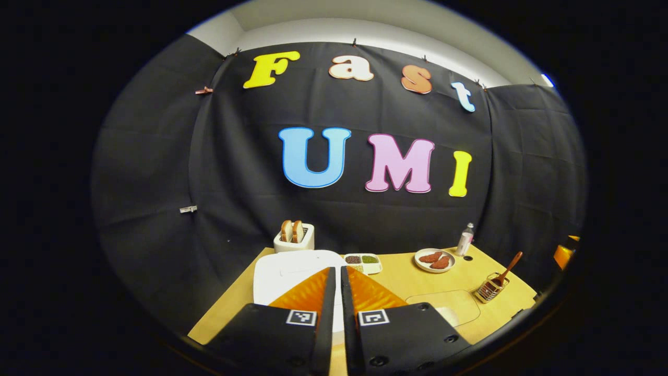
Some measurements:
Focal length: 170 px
Query: Less than 390 mm from the camera: is that where the spot at pixel column 225, row 244 is? (yes/no)
Result: no
Query: Distance of the spot at pixel column 438, row 241 from the lens in mm? Reply in plain English.
Result: Around 816 mm.
Query: Need the closer of the spot at pixel column 359, row 261 and the spot at pixel column 331, row 203 to the camera. Reply in plain English.
Result: The spot at pixel column 359, row 261 is nearer the lens.
Query: From this vantage point, how far off is the spot at pixel column 344, row 152 in mm? Reply in plain English.
Result: That's 742 mm.
Query: please estimate depth for the spot at pixel column 377, row 174
Measure in mm. Reply in plain English.
Result: Its depth is about 768 mm.
